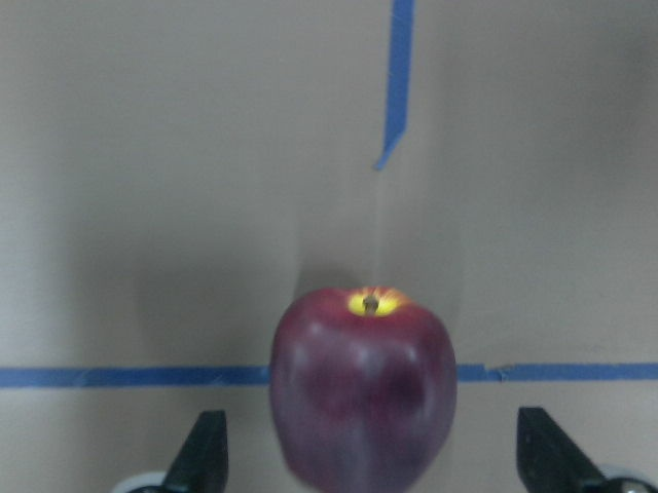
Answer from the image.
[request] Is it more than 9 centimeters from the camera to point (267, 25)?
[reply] Yes
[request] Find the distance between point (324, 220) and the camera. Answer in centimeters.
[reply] I'd say 21.6 centimeters.
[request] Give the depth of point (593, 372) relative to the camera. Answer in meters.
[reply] Roughly 0.248 meters.
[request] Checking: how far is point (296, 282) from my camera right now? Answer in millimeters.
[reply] About 220 millimeters.
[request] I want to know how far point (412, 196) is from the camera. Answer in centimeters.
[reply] Roughly 21.9 centimeters.
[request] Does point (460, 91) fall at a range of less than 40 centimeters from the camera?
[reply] Yes
